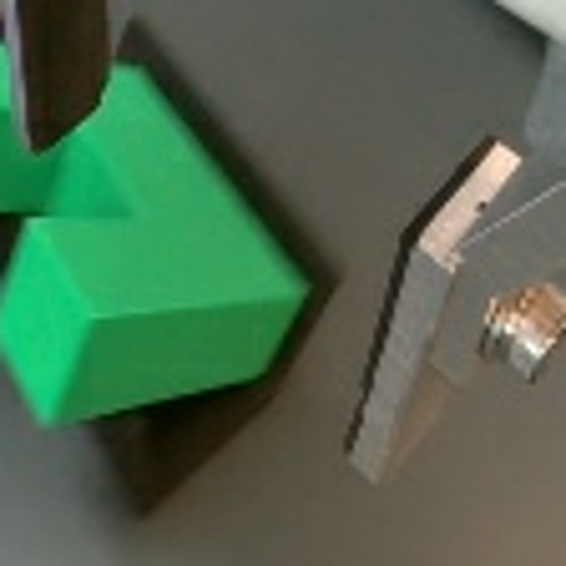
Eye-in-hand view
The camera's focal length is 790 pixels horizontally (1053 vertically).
pixel (416, 255) range from camera = 107 millimetres
pixel (300, 12) observed depth = 376 millimetres
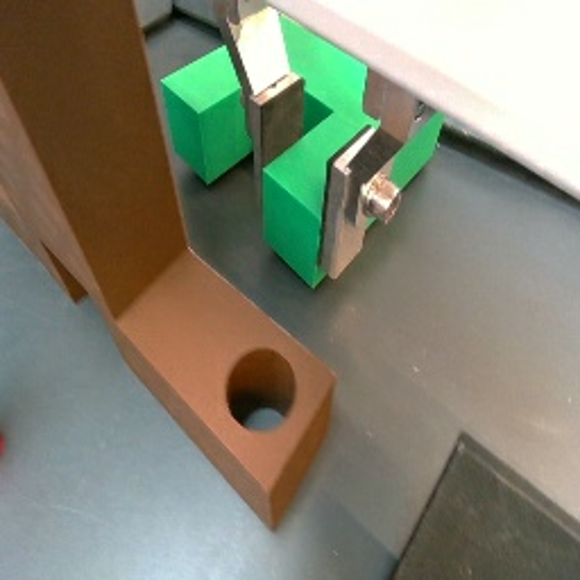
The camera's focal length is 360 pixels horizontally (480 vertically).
pixel (87, 37) range from camera = 72 millimetres
pixel (87, 418) observed depth = 124 millimetres
